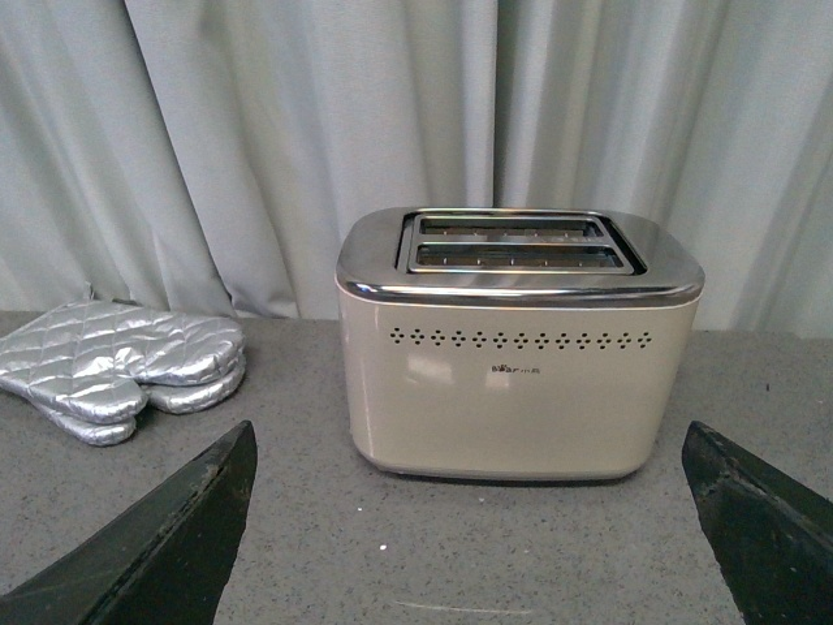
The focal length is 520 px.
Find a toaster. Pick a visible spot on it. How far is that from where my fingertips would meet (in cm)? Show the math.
Where the fingertips would meet: at (457, 435), depth ≈ 10.0 cm
Toaster: at (513, 337), depth ≈ 33.7 cm
Forward = object depth - fingertip depth = 33.7 - 10.0 = 23.7 cm
Right of the fingertips ≈ 5.5 cm
Down from the fingertips ≈ -1.0 cm
Distance = sqrt(forward^2 + right^2 + down^2) = sqrt(23.7^2 + 5.5^2 + (-1.0)^2) = 24.4 cm
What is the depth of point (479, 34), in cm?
46.1
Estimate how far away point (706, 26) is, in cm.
49.1
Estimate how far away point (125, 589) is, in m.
0.062
